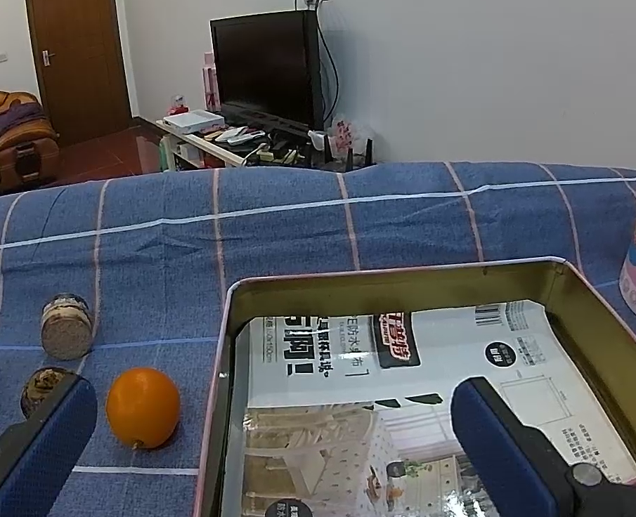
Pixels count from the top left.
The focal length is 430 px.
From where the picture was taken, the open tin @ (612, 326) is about 7.4 inches away.
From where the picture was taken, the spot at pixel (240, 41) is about 66.7 inches away.
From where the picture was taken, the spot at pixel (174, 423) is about 7.3 inches away.
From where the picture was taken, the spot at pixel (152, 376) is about 7.4 inches away.
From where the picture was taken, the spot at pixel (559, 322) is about 9.6 inches away.
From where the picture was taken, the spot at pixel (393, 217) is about 11.6 inches away.
